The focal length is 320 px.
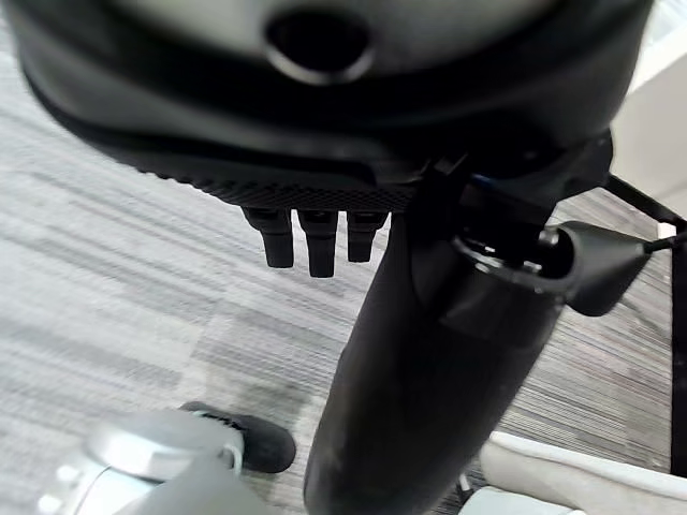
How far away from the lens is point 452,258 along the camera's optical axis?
66 millimetres

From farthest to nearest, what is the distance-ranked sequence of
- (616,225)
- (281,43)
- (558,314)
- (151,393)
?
(616,225) > (151,393) > (558,314) > (281,43)

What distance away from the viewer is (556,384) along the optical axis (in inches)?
26.86

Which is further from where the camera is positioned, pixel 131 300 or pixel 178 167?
pixel 131 300

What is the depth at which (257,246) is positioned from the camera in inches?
22.74

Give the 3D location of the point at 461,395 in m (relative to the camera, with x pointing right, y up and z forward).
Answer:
(0.024, -0.029, 0.076)

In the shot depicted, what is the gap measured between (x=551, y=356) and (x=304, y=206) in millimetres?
767

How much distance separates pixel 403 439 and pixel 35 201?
67.3cm

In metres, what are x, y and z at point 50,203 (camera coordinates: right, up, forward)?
(-0.480, 0.103, 0.505)

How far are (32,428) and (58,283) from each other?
7.99 inches

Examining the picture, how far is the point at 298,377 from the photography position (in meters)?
0.55

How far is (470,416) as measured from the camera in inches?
3.11

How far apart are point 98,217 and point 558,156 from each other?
648mm

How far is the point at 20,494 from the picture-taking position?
16.41 inches

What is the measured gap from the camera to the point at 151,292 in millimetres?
519

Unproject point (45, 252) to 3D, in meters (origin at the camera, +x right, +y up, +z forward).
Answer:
(-0.475, 0.026, 0.491)

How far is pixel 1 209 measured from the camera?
48.3 cm

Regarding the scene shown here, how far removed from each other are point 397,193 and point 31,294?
634 millimetres

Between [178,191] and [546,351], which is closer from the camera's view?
[178,191]

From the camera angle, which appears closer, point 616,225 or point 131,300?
point 131,300

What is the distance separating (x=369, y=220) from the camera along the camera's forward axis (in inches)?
4.24

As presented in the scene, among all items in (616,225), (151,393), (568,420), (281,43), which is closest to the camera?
(281,43)

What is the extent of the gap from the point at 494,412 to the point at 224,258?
1.804 ft
